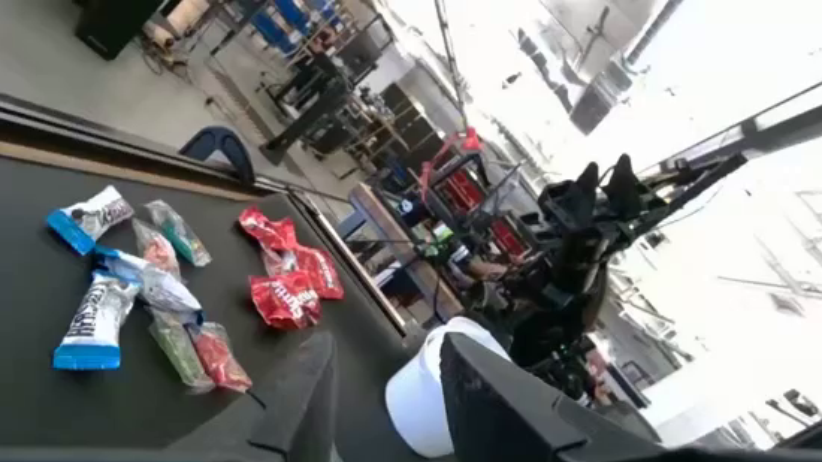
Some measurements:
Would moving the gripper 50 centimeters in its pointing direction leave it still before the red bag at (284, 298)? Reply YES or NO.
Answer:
NO
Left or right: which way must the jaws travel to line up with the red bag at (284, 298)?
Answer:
left
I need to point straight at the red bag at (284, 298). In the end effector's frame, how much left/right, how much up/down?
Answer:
8.0 centimeters to the left, then 14.1 centimeters down
